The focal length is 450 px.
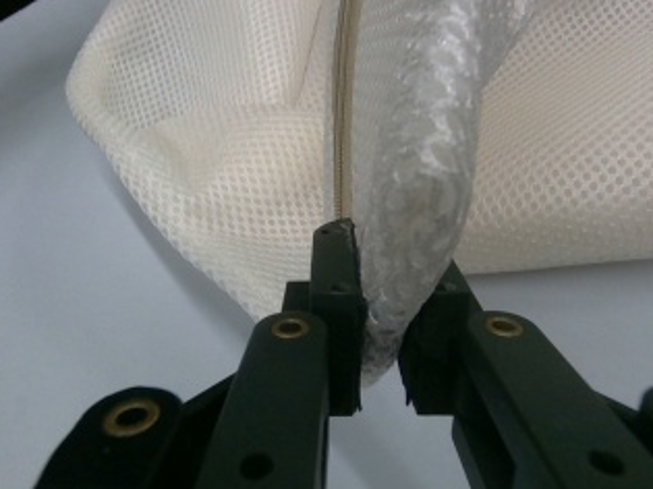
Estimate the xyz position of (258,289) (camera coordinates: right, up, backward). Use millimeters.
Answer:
(-25, -17, -169)

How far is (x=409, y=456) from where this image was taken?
0.155 meters

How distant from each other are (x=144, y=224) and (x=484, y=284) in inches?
6.96

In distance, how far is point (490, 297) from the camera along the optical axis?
177 millimetres

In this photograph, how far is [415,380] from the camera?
0.080 m

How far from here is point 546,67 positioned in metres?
0.202

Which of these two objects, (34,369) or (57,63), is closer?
(34,369)

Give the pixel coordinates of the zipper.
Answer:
(343, 110)

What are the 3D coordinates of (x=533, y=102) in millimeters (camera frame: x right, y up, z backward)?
(90, 62, -192)

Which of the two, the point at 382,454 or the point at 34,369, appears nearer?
the point at 382,454

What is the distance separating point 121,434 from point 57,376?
0.623 ft

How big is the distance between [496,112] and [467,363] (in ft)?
0.508

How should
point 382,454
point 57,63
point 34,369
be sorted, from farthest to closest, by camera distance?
point 57,63
point 34,369
point 382,454

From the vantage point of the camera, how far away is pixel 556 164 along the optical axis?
167 mm

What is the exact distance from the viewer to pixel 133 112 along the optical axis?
23.4cm

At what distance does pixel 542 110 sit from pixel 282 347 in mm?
170

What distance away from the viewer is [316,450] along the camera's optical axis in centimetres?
4.9

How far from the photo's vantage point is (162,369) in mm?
198
